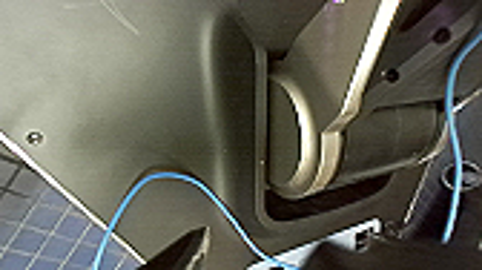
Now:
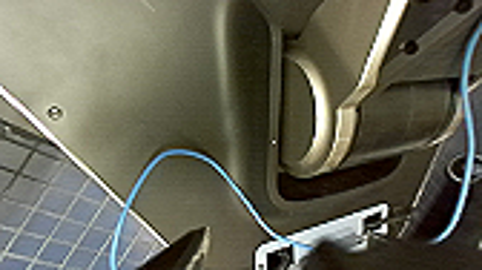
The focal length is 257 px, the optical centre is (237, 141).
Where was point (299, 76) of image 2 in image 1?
[285, 99]
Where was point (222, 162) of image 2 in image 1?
[210, 184]
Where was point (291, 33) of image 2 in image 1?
[277, 51]
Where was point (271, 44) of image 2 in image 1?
[256, 67]
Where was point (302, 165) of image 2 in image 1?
[289, 186]
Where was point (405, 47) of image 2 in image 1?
[387, 75]
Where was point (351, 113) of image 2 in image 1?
[336, 137]
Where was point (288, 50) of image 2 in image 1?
[273, 71]
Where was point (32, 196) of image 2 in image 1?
[19, 214]
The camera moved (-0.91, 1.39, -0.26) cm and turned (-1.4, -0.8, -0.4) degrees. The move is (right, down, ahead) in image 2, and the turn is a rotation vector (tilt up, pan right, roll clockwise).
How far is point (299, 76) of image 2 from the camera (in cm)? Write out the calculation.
Match in image 1: (285, 99)
Lens distortion: small
Without the rotation = (285, 99) rotated by (1.4, 0.8, 0.4) degrees = (289, 93)
Parallax in y = 93 - 76 = 17 px
Pixels from centre = 93 - 141 = -48 px
Depth = (focal length * move down - pixels from centre * move ahead) / parallax = (257 * 1.39 - (-48) * (-0.26)) / 17 = (357.23 - 12.48) / 17 = 344.75 / 17 = 20.3 cm
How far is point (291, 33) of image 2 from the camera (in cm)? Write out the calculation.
Match in image 1: (277, 51)
Lens distortion: small
Without the rotation = (277, 51) rotated by (1.4, 0.8, 0.4) degrees = (282, 44)
Parallax in y = 44 - 33 = 11 px
Pixels from centre = 44 - 141 = -97 px
Depth = (focal length * move down - pixels from centre * move ahead) / parallax = (257 * 1.39 - (-97) * (-0.26)) / 11 = (357.23 - 25.22) / 11 = 332.01 / 11 = 30.2 cm
